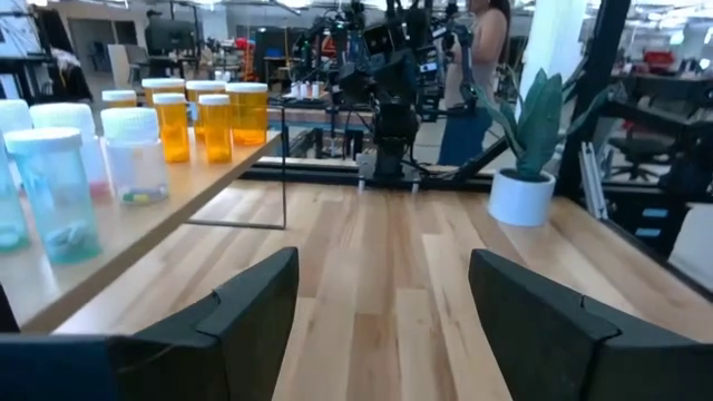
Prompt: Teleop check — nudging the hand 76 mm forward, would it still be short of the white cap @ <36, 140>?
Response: No

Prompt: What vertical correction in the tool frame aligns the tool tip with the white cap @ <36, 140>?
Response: Up by 29 mm

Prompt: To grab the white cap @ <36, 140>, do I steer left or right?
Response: Left

